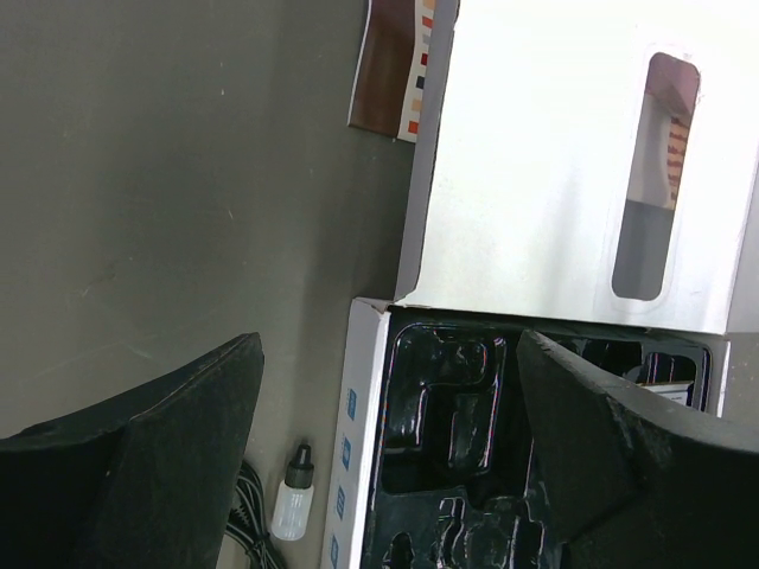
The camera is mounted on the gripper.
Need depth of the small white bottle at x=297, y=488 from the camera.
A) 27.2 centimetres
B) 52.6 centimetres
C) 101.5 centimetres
A
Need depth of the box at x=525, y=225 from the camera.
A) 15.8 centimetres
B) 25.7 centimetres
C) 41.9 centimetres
B
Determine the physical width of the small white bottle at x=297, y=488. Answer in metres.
0.020 metres
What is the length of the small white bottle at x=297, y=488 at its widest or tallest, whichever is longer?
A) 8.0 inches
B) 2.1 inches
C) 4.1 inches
B
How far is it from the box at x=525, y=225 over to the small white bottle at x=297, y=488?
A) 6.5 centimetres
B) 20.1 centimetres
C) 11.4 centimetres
B
